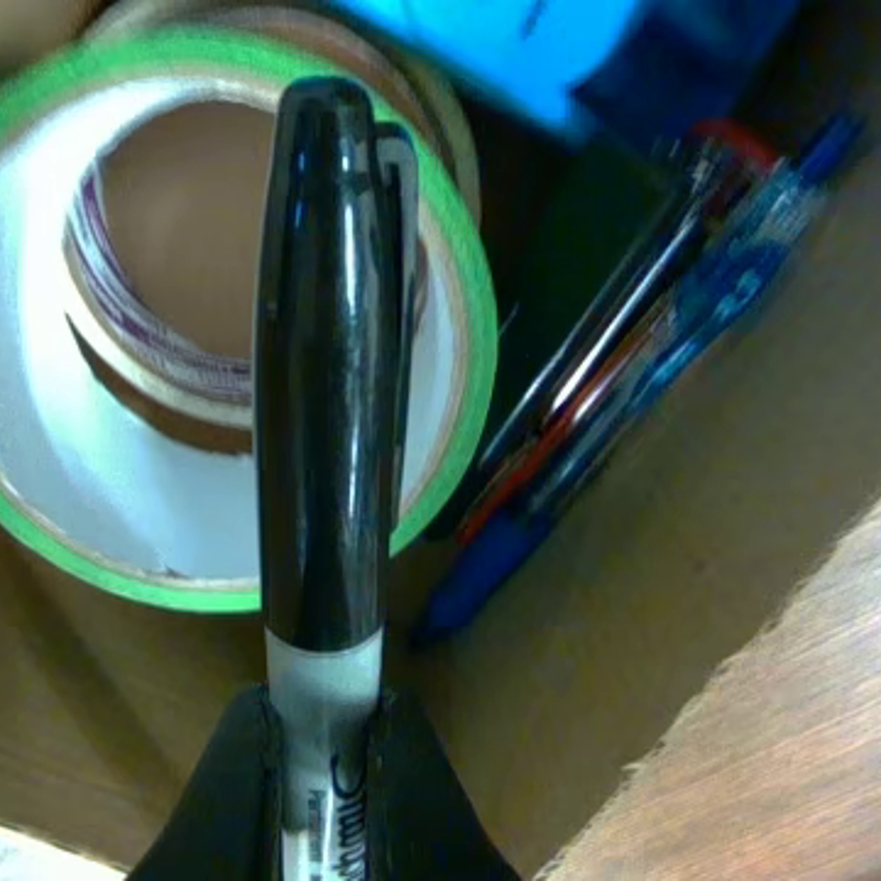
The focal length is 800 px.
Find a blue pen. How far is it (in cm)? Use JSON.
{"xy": [735, 270], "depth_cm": 13.3}
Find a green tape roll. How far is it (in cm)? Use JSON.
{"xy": [187, 52], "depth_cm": 10.6}
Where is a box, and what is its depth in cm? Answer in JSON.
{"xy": [774, 586], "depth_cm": 10.4}
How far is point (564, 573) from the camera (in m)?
0.158
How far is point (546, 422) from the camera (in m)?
0.151
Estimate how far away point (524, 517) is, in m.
0.168
